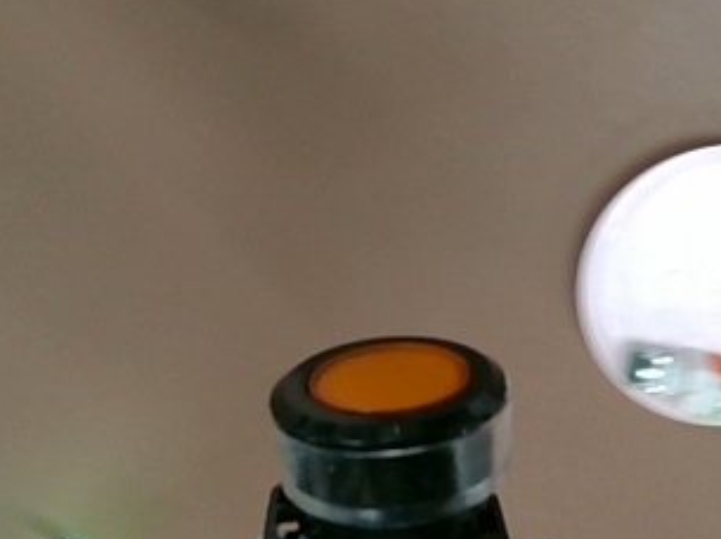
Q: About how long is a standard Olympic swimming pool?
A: 50 metres
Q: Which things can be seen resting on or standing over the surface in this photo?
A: An orange-topped black round object, a white round dish-like object and a clear shiny item
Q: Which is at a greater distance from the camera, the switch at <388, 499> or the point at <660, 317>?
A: The point at <660, 317>.
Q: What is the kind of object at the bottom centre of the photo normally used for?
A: It looks like a push button, which is pressed to turn something on or off.
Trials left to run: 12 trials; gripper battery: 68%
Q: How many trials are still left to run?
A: There are 12 trials left to run.
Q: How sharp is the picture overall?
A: The picture is rather soft and grainy, with a blurry patch in the lower left corner.
